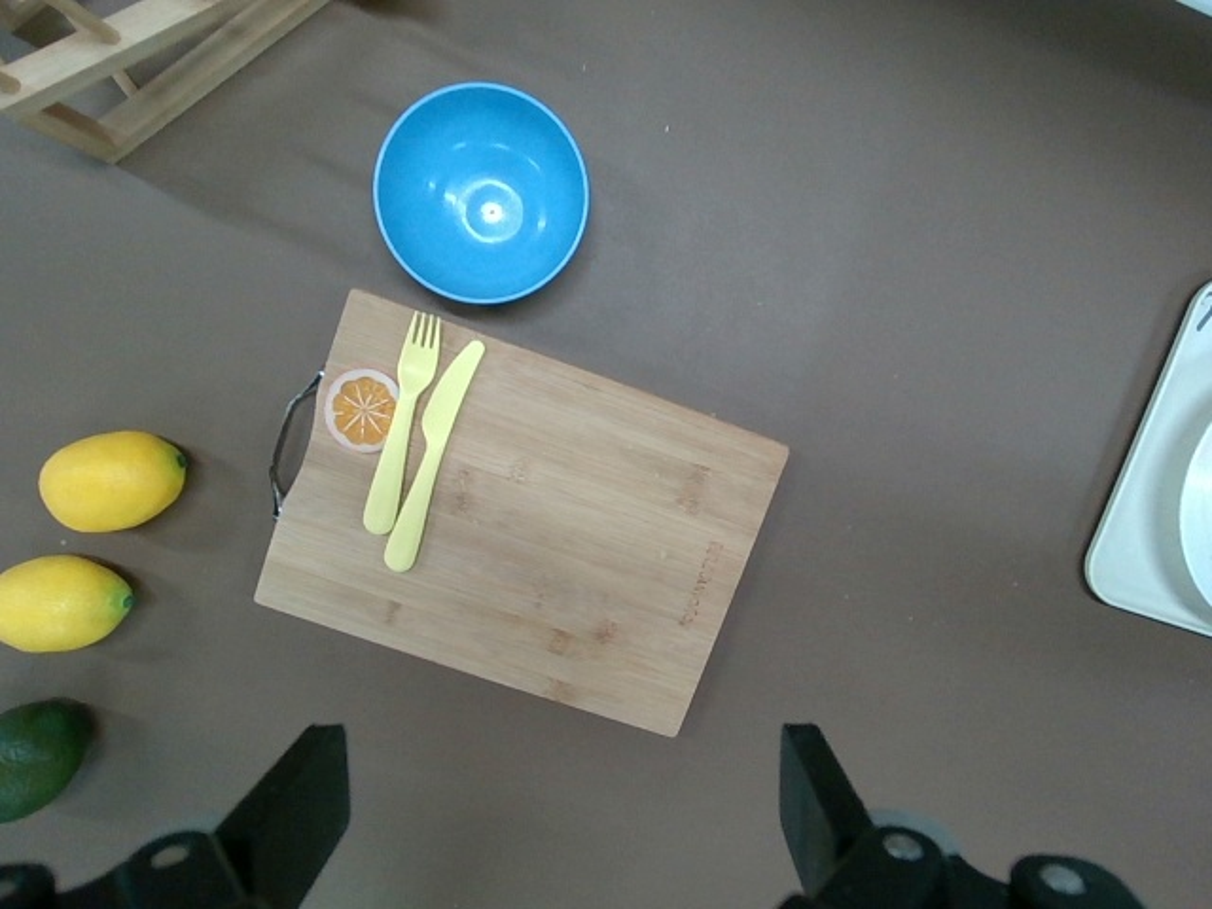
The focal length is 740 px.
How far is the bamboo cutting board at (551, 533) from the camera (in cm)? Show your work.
Actual size ≈ 32.7 cm
Endpoints: (306, 445), (732, 599)
Size in pixels = √((732 - 306)² + (599 - 445)²) = 453 px
Distance = focal length · actual size / size in pixels = 740 · 32.7 / 453 = 53.4 cm
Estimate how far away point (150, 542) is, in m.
0.534
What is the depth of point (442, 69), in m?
0.501
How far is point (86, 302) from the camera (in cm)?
51.0
